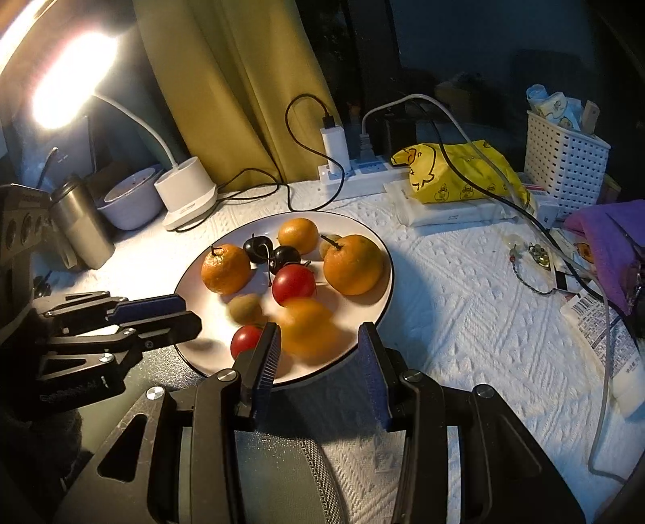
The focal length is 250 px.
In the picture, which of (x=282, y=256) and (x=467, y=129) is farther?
(x=467, y=129)

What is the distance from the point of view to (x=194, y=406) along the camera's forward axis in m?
0.06

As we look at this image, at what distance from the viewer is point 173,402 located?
0.07 meters

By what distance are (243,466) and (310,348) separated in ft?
0.29

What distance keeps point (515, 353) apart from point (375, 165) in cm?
26.8

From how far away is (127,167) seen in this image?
0.41 m

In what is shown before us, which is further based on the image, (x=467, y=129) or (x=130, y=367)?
(x=467, y=129)

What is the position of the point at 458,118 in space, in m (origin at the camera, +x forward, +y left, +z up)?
(0.354, -0.263, 0.274)

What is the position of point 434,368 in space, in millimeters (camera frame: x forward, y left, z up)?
(134, -72, -65)

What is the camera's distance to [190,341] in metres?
0.16

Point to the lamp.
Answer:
[73,80]

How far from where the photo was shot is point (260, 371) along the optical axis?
83mm

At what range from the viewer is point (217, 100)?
271 millimetres

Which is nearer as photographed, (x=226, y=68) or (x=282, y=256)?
(x=282, y=256)

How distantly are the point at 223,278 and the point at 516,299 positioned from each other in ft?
0.77

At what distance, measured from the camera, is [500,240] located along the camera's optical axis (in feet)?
0.64

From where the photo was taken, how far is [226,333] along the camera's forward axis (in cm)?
17.7

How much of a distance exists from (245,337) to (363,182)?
22.9cm
